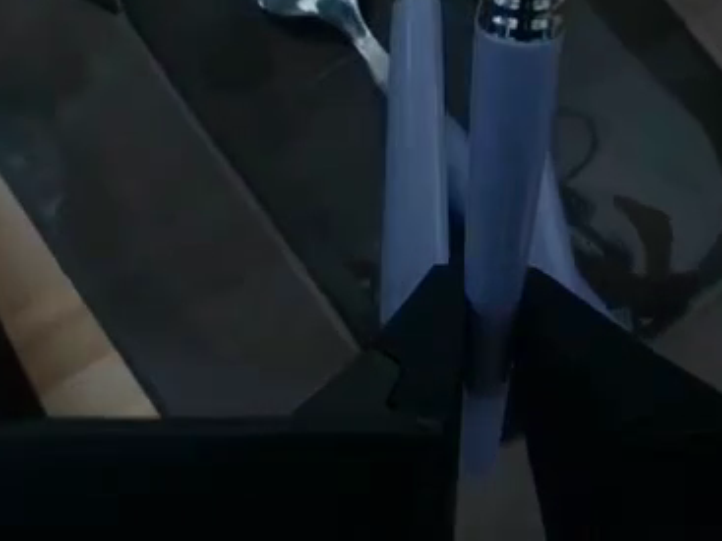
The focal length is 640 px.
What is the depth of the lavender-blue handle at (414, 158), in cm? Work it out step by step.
Real size ≈ 1.3 cm
Endpoints: (387, 158), (444, 160)
Size in pixels = √((444 − 387)² + (160 − 158)²) = 57 px
Distance from the camera = focal length × real size ÷ size in pixels = 640 × 1.3 ÷ 57 = 14.6 cm
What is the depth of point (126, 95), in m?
0.18
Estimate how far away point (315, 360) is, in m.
0.17
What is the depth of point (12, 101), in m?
0.18
